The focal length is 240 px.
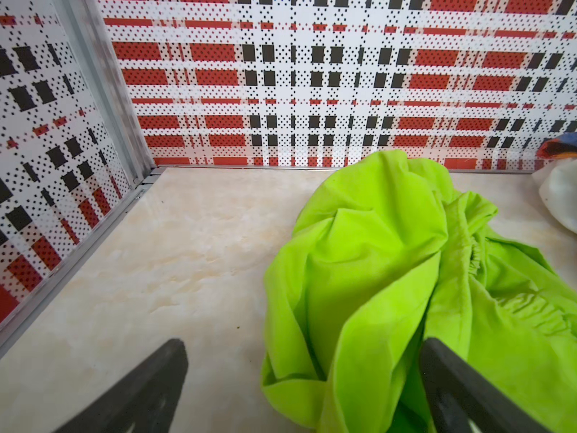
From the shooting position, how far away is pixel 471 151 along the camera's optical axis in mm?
479

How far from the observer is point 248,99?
432mm

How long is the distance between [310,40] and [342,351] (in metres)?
0.414

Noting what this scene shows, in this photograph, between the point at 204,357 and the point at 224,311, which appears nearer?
the point at 204,357

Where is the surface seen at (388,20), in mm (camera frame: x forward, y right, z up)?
(357, 153, 279)

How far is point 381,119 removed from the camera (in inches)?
17.70

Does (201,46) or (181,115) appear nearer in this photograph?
(201,46)

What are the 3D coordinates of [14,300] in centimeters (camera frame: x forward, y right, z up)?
(30.1, -31.8, -9.1)

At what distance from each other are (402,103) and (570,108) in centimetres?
31.9

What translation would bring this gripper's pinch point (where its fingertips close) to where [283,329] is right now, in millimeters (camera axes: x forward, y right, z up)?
(58, -7, -16)

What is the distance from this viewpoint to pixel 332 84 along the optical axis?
41.5cm

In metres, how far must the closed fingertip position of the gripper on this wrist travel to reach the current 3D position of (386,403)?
0.047

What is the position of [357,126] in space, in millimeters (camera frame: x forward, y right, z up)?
(457, 134, 162)

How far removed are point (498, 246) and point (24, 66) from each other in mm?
565

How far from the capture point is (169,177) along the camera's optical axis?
1.409 ft

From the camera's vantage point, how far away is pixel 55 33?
333mm

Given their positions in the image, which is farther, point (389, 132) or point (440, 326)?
point (389, 132)

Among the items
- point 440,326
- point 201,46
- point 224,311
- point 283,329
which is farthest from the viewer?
point 201,46

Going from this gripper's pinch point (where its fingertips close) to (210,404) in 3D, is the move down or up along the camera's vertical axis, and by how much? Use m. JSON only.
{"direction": "down", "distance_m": 0.077}

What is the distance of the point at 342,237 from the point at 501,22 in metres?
0.442

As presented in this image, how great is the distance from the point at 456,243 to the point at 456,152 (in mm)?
403

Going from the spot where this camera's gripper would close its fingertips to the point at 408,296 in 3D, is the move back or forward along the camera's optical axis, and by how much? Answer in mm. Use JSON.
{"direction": "forward", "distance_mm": 41}

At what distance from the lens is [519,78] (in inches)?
15.62

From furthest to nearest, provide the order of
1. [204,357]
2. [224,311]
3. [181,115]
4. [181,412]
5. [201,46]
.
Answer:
[181,115] → [201,46] → [224,311] → [204,357] → [181,412]

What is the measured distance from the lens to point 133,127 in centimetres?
44.5

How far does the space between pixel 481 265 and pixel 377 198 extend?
0.120m

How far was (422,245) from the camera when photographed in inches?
7.37
